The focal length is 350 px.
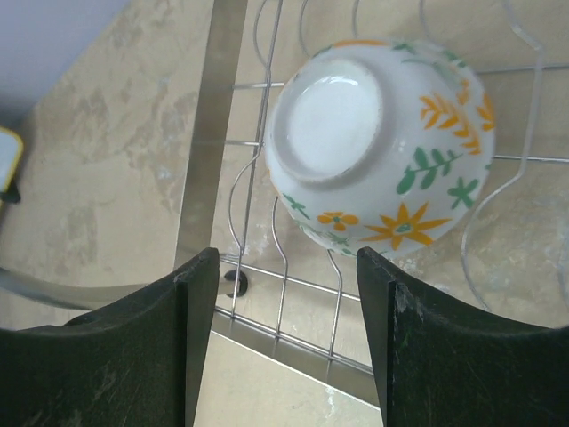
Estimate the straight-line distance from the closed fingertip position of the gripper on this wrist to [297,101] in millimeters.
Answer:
67

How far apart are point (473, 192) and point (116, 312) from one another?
0.143 meters

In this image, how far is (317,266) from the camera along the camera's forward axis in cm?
25.9

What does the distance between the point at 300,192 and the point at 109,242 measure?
0.342 m

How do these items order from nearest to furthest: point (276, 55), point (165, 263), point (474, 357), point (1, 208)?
point (474, 357), point (276, 55), point (165, 263), point (1, 208)

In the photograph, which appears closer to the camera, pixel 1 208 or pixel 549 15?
pixel 549 15

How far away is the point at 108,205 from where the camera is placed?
421 millimetres

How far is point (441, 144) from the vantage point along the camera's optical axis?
0.135m

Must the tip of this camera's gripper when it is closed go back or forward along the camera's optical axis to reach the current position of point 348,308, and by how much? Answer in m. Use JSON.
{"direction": "forward", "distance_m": 0.095}

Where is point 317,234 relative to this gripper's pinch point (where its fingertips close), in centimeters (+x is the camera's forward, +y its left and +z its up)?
(2.1, -1.5, 0.8)

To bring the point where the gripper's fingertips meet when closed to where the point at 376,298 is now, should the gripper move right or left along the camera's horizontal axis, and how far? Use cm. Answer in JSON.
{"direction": "right", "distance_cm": 3.0}

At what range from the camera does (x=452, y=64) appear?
151 mm

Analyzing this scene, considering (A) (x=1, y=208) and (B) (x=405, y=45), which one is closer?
(B) (x=405, y=45)

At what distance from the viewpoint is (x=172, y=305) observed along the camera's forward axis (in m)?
0.091

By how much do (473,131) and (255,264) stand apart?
0.197 m

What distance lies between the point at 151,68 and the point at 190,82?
2.93 inches

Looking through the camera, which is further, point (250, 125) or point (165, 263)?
point (165, 263)

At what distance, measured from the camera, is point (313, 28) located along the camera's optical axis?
0.275 m

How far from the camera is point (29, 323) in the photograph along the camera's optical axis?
521 mm

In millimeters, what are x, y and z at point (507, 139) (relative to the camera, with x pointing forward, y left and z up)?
(198, -124, 45)

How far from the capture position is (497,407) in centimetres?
5.5

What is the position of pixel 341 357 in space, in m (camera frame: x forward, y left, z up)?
(0.237, -0.035, -0.094)

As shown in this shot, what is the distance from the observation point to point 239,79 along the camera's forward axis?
315 mm

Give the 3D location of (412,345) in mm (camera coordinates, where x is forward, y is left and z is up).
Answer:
(83, -29, -30)

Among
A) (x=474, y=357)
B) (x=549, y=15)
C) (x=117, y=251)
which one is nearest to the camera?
(x=474, y=357)

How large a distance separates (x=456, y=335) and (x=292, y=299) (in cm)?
21.5

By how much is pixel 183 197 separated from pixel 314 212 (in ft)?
0.360
